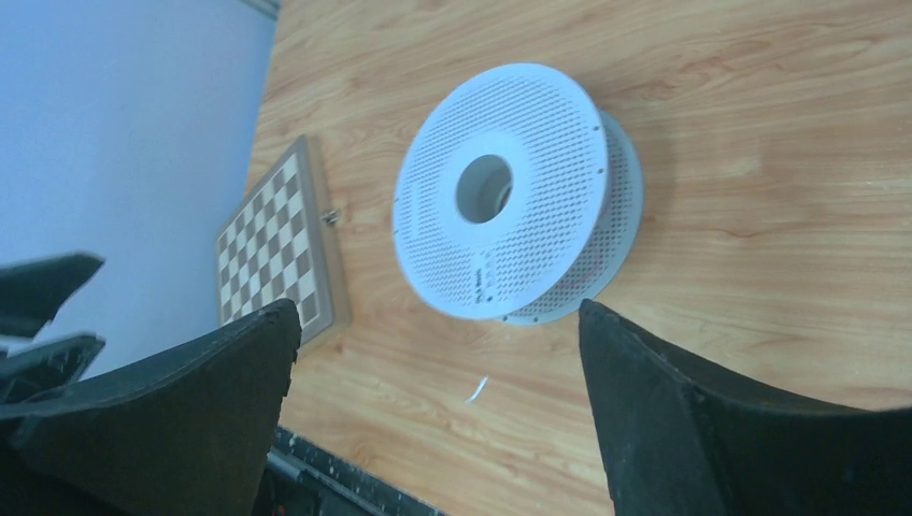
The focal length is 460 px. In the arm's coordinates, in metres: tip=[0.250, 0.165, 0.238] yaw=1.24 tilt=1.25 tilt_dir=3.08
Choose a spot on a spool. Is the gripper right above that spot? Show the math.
Spool: at (517, 203)
Going straight down, the gripper lands at: (655, 350)
Error right in the picture ≈ -0.061 m
Error up in the picture ≈ 0.102 m
Picture right, in the arm's axes = (cos(yaw), sin(yaw)) = (cos(1.24), sin(1.24)) = (0.325, 0.946)
Picture up, in the arm's axes = (-sin(yaw), cos(yaw)) = (-0.946, 0.325)
Move = error right × picture right + error up × picture up = -0.061 × (0.325, 0.946) + 0.102 × (-0.946, 0.325) = (-0.116, -0.025) m
Target = tip + move = (0.250, 0.165) + (-0.116, -0.025) = (0.134, 0.140) m
Length of the move = √((-0.116)² + (-0.025)²) = 0.119 m
Lined up (within 0.02 m)? 0.119 ≥ 0.02, so no
